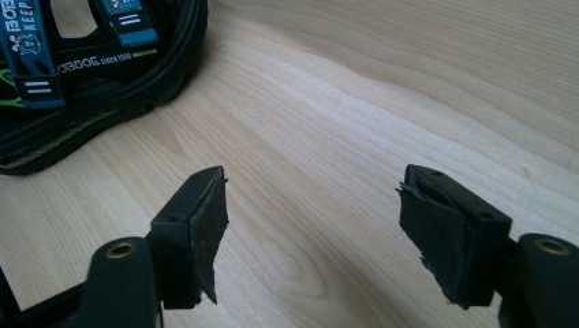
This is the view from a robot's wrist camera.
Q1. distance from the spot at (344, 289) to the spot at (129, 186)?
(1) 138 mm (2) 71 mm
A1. 1

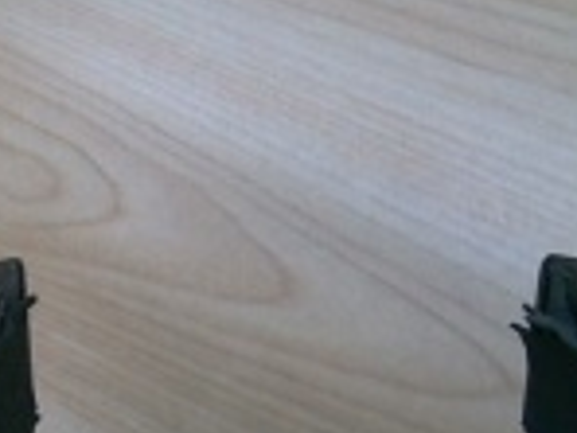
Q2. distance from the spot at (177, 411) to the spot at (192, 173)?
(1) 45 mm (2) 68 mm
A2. 1

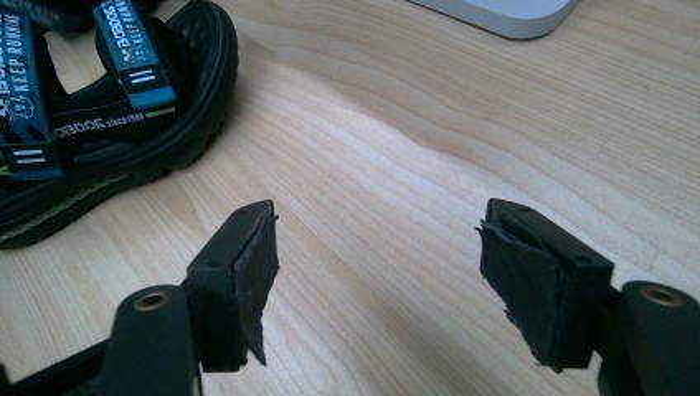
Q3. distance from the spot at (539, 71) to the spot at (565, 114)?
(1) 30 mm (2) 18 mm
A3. 1

